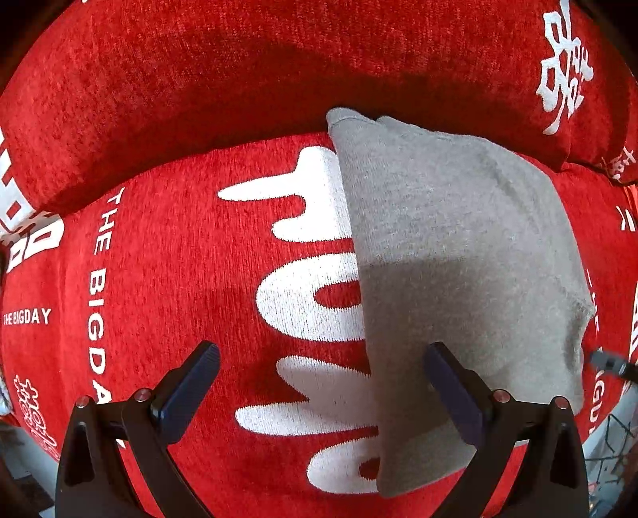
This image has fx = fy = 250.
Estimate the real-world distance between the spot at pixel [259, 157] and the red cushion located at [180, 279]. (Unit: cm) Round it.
14 cm.
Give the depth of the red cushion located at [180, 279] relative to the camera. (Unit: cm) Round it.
19 cm.
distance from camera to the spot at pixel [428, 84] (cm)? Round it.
15 cm.
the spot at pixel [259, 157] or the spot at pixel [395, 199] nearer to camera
The spot at pixel [395, 199].
